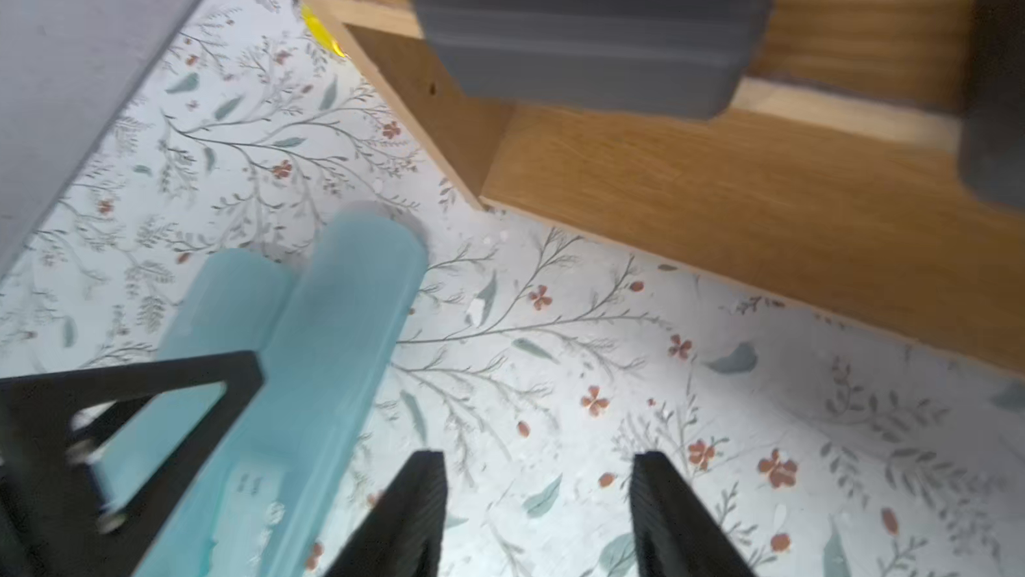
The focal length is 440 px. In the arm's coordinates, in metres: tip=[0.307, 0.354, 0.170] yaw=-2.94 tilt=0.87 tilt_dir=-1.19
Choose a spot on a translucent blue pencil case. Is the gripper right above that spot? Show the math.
Translucent blue pencil case: pixel (318, 325)
Where the gripper would land: (597, 449)
Error right in the image ≈ -0.175 m
Error up in the image ≈ 0.065 m
Image right, in the arm's axes = (cos(yaw), sin(yaw)) = (cos(-2.94), sin(-2.94)) = (-0.980, -0.200)
Image up, in the arm's axes = (-sin(yaw), cos(yaw)) = (0.200, -0.980)
Move = error right * image right + error up * image up = -0.175 * (-0.980, -0.200) + 0.065 * (0.200, -0.980) = (0.184, -0.029) m
New position = tip + move = (0.307, 0.354) + (0.184, -0.029) = (0.491, 0.325) m
Length of the move = sqrt(0.184^2 + (-0.029)^2) = 0.186 m
Lined up (within 0.02 m)? 0.186 >= 0.02, so no
